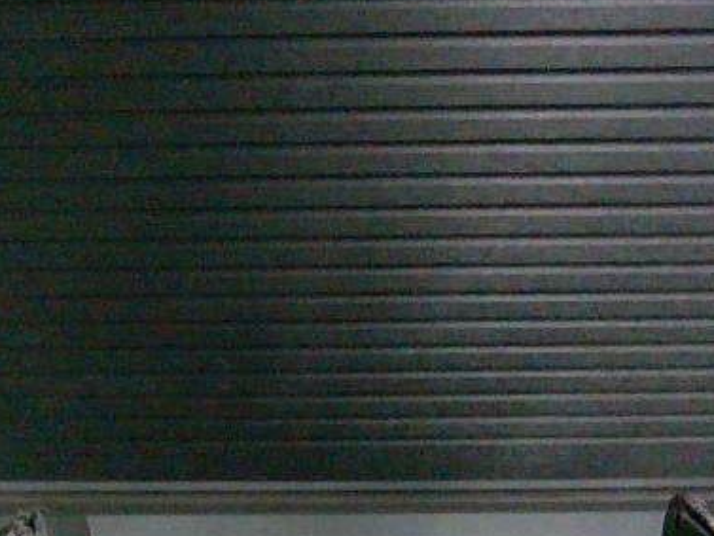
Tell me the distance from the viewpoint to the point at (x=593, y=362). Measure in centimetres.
The depth is 59.2 cm.
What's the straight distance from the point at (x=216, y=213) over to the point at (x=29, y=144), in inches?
That's roughly 5.2 in.
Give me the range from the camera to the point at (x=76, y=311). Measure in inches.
Roughly 21.5 in.
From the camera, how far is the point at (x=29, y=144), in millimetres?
I'd estimate 495 mm.
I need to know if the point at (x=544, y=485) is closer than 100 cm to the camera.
yes
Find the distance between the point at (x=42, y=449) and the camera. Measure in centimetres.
That's 59.8 cm.
